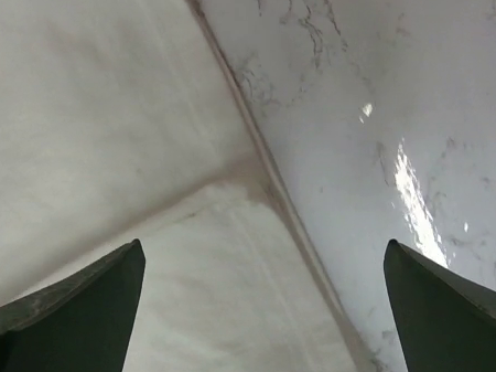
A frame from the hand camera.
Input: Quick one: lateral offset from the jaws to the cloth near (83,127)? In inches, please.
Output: left: 3.5
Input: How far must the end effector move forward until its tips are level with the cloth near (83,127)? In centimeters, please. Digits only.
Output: 8.1
